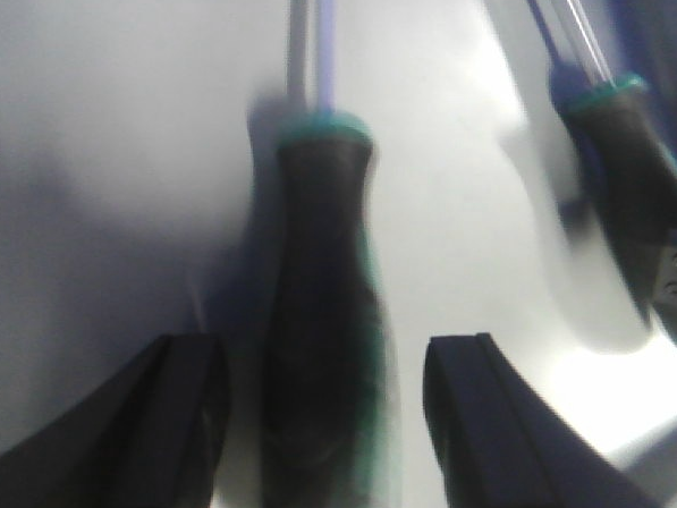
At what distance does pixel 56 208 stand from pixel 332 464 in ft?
0.27

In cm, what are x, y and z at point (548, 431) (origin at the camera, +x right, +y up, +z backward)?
(2.9, -2.5, -8.0)

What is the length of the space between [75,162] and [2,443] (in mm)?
63

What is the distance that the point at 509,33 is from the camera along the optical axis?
203mm

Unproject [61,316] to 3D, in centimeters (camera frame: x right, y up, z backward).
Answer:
(-6.2, -1.4, -12.6)

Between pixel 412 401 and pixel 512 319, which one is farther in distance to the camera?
pixel 512 319

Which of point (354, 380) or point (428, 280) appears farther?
point (428, 280)

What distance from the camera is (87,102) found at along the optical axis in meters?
0.13

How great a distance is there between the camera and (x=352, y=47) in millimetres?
170

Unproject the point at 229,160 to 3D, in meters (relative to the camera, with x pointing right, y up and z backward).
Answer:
(-0.029, 0.025, -0.148)

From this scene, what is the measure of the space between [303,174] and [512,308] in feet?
0.30

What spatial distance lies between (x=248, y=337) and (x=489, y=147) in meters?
0.11

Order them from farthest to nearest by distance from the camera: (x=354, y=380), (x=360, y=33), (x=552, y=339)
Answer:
(x=552, y=339), (x=360, y=33), (x=354, y=380)

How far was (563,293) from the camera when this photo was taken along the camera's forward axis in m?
0.20

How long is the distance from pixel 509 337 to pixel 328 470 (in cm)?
9.3

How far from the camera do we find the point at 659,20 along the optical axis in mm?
203

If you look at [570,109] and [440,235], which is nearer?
[440,235]

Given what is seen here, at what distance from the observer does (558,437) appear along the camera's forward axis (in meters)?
0.08

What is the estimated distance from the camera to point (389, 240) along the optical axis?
171mm

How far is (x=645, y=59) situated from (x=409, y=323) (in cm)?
14.0

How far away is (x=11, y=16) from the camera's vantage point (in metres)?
0.12

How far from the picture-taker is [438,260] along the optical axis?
17.9 centimetres

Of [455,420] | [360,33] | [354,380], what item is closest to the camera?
[455,420]
